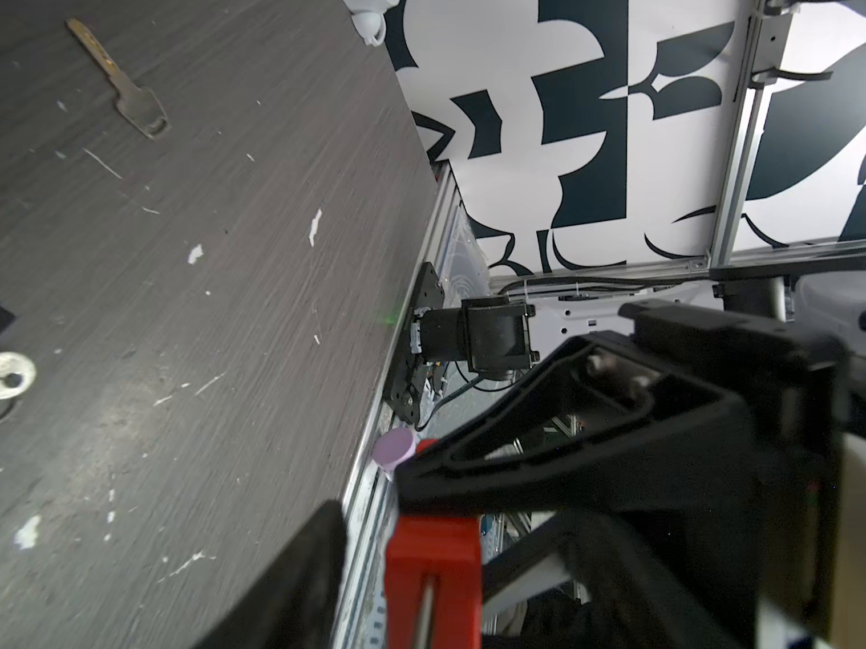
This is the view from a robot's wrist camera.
Scanning sideways across the image, starting from which edge, left or right, would the brass key at <118, 78> turn up later?
[a] left
[b] right
[b]
Moving straight from the camera at a steady speed, which of the brass key at <118, 78> or the red padlock at <431, 564> would be reached sooner?
[a] the red padlock
[b] the brass key
[a]
